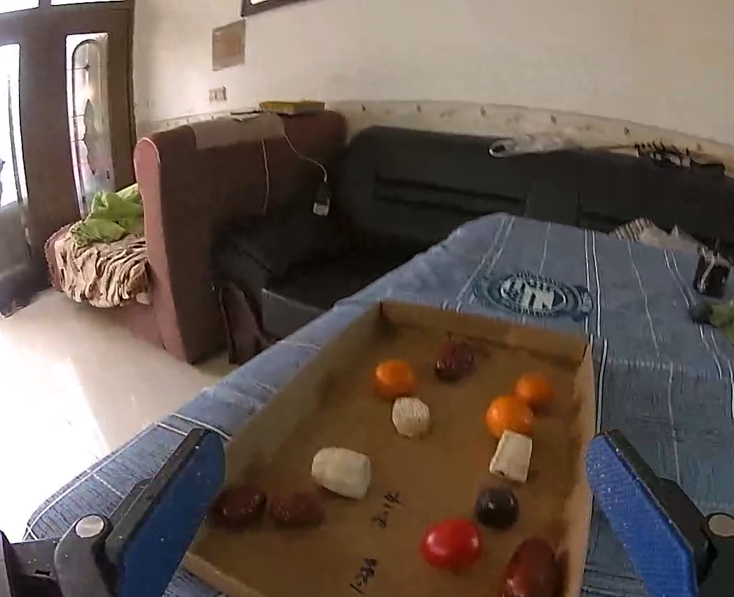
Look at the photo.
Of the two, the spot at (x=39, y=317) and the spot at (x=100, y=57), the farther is the spot at (x=100, y=57).
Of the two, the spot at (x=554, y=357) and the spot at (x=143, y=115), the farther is the spot at (x=143, y=115).
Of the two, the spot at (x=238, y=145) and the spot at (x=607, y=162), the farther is the spot at (x=238, y=145).
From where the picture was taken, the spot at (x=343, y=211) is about 175 cm away.
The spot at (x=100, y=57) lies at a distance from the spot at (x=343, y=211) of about 254 cm.
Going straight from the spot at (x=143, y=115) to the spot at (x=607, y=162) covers 321 cm.
